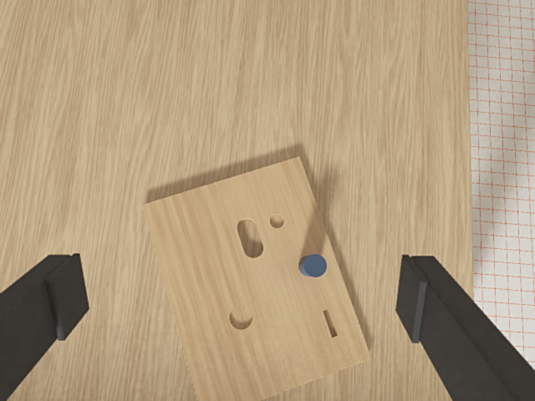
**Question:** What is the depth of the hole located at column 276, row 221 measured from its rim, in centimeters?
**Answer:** 0.3 centimetres

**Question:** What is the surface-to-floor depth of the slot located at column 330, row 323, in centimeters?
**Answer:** 0.4 centimetres

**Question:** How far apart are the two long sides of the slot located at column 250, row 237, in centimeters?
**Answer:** 1.9 centimetres

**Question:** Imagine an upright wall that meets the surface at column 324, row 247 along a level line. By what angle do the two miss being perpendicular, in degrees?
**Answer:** 0°

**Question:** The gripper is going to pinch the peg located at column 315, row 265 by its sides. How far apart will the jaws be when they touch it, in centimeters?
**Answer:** 1.9 centimetres

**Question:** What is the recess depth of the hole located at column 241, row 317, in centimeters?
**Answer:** 0.3 centimetres

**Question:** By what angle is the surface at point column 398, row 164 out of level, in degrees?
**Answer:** 0°

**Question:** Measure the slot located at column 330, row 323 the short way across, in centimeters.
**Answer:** 0.6 centimetres

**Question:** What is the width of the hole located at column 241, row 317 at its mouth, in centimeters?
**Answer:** 2.1 centimetres

